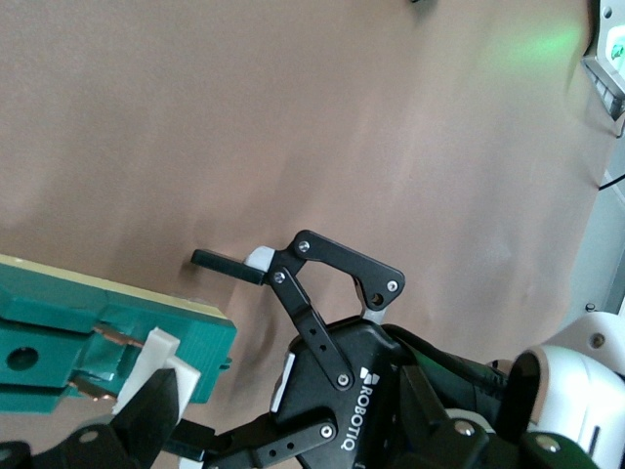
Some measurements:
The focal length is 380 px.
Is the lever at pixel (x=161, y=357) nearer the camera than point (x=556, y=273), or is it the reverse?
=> the lever at pixel (x=161, y=357)
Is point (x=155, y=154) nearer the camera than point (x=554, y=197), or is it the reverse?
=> point (x=155, y=154)
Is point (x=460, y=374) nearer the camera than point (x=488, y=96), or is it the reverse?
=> point (x=460, y=374)
